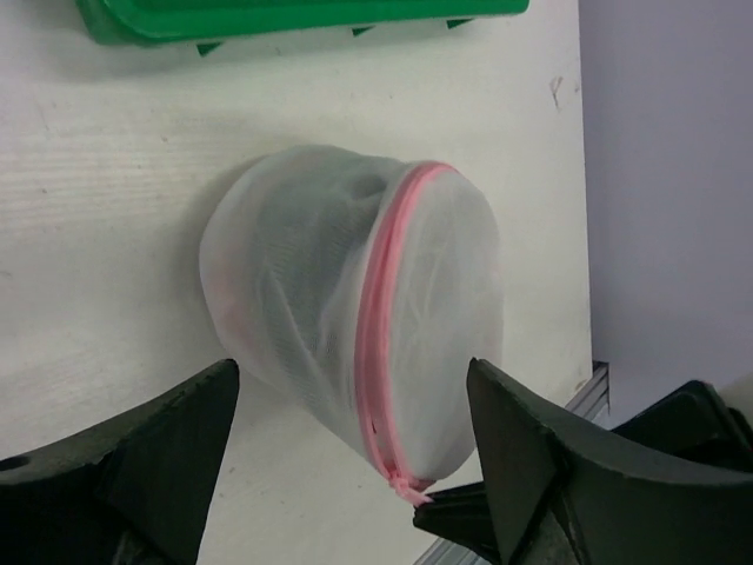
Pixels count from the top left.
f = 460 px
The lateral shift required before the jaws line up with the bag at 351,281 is 5 millimeters left.
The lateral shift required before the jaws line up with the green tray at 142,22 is 88 millimeters left.
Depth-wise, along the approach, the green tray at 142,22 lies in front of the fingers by 121 millimeters.
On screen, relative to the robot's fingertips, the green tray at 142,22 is higher.
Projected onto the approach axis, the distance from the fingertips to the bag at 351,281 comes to 43 millimeters.
